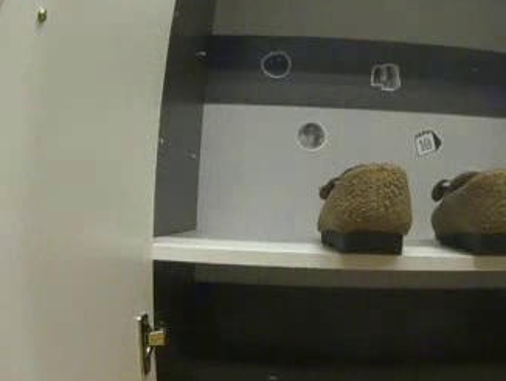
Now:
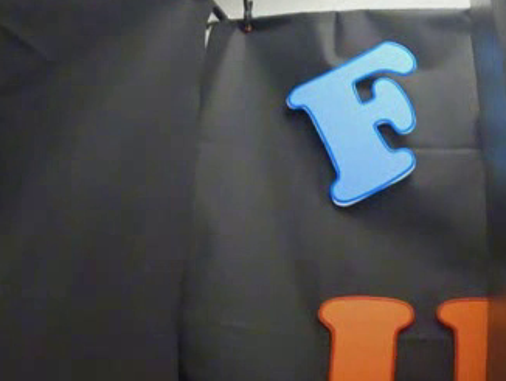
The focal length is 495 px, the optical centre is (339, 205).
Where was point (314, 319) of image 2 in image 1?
hidden
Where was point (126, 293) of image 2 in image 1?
out of view
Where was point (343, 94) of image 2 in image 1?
out of view
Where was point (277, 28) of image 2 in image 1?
out of view
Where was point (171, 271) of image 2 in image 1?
out of view
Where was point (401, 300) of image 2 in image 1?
hidden
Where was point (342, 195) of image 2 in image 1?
hidden
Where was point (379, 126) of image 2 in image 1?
out of view
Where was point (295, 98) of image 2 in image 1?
out of view
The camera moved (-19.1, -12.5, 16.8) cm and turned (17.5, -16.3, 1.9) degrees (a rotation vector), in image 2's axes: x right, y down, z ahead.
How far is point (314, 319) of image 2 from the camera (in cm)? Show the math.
Same point in image 1: hidden, so can't triangulate
Estimated depth ≈ 77.2 cm
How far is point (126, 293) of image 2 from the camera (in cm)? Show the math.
Same point in image 1: out of view, so can't triangulate
Estimated depth ≈ 60.7 cm
